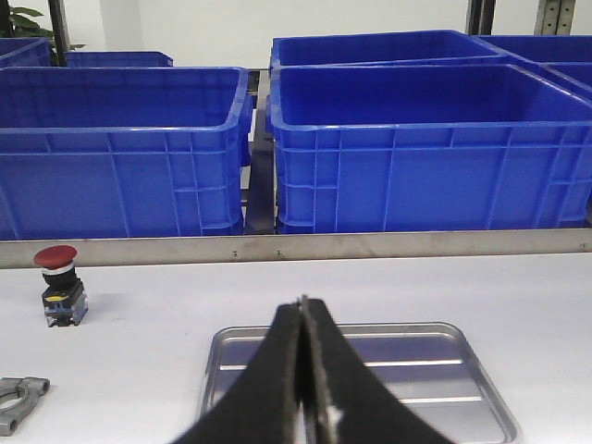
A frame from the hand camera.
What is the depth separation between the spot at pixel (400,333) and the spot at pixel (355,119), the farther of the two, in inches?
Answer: 14.2
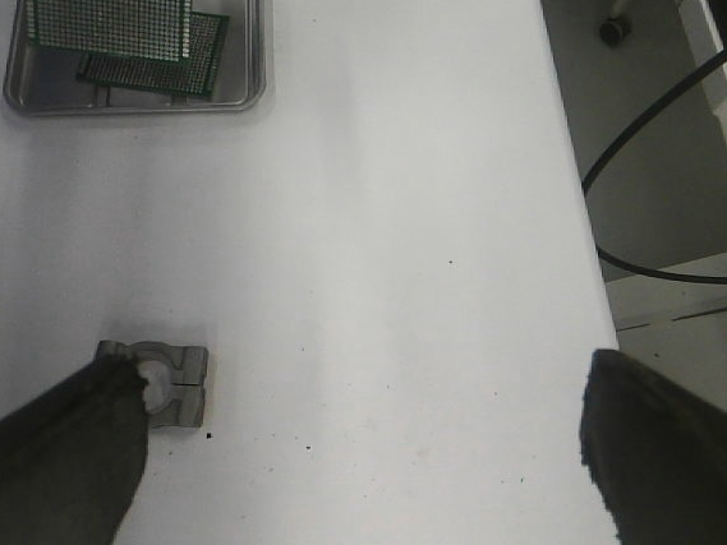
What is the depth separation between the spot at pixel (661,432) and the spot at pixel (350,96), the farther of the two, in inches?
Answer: 11.7
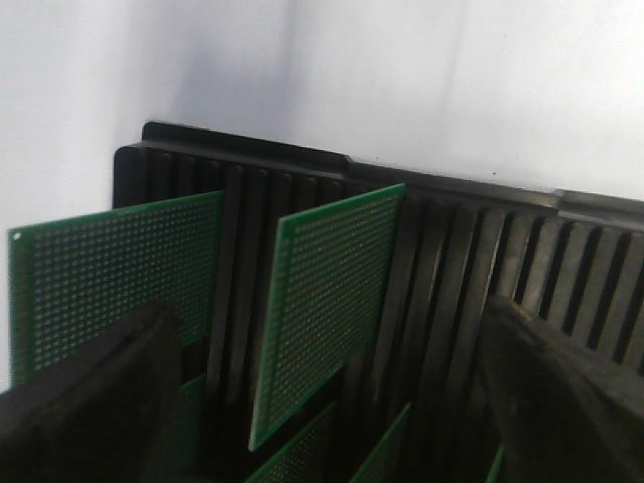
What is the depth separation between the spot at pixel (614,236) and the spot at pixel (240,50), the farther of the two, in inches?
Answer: 1.9
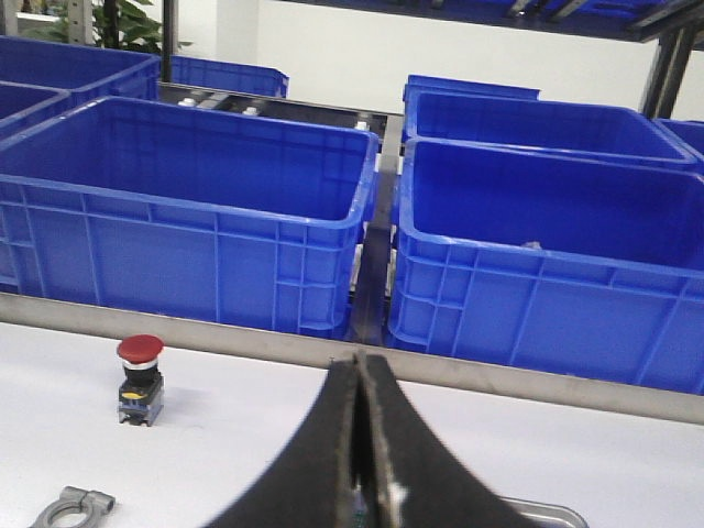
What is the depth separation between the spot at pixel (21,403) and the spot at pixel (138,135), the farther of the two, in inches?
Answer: 12.2
